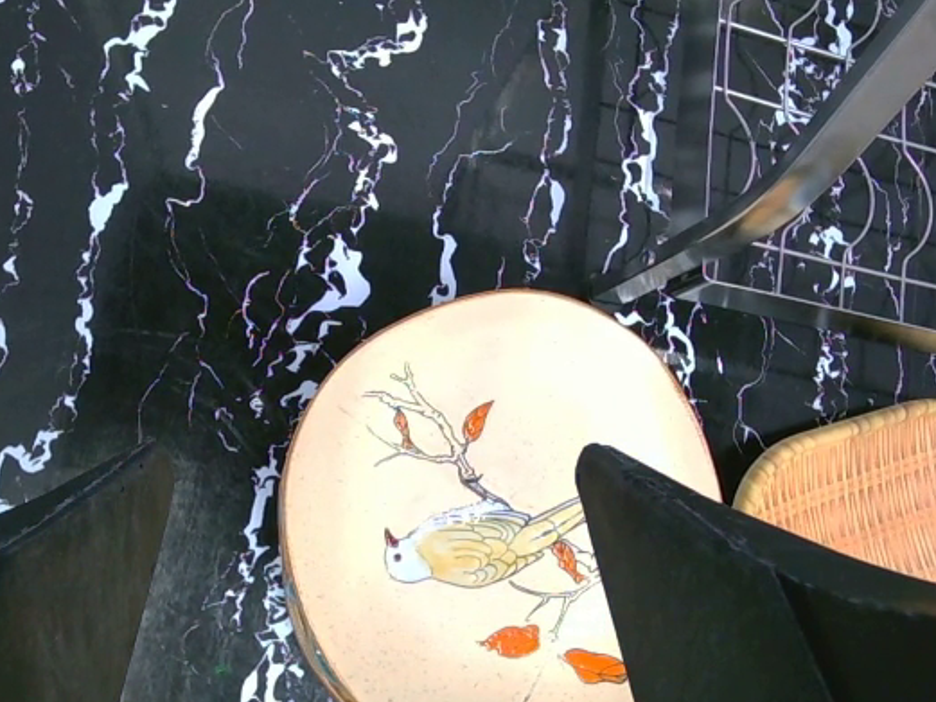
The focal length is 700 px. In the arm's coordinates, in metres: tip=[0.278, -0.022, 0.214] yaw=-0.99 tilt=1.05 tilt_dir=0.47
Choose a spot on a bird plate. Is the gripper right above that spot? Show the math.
Bird plate: pixel (448, 607)
Where the gripper would land: (315, 478)
Offset right in the picture ≈ 0.062 m
Offset up in the picture ≈ -0.056 m
Picture right, in the arm's axes = (cos(yaw), sin(yaw)) = (cos(-0.99), sin(-0.99)) = (0.549, -0.836)
Picture up, in the arm's axes = (-sin(yaw), cos(yaw)) = (0.836, 0.549)
Move = offset right * picture right + offset up * picture up = 0.062 * (0.549, -0.836) + (-0.056) * (0.836, 0.549) = (-0.013, -0.083) m
Goal = tip + move = (0.278, -0.022) + (-0.013, -0.083) = (0.265, -0.105) m
Length of the move = sqrt((-0.013)^2 + (-0.083)^2) = 0.084 m
Lined up (within 0.02 m)? 0.084 >= 0.02, so no
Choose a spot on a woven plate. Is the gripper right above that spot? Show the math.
Woven plate: pixel (866, 487)
Where the gripper would land: (315, 478)
Offset right in the picture ≈ 0.316 m
Offset up in the picture ≈ -0.002 m
Picture right, in the arm's axes = (cos(yaw), sin(yaw)) = (cos(-0.99), sin(-0.99)) = (0.549, -0.836)
Picture up, in the arm's axes = (-sin(yaw), cos(yaw)) = (0.836, 0.549)
Move = offset right * picture right + offset up * picture up = 0.316 * (0.549, -0.836) + (-0.002) * (0.836, 0.549) = (0.172, -0.265) m
Goal = tip + move = (0.278, -0.022) + (0.172, -0.265) = (0.450, -0.287) m
Length of the move = sqrt(0.172^2 + (-0.265)^2) = 0.316 m
Lined up (within 0.02 m)? 0.316 >= 0.02, so no
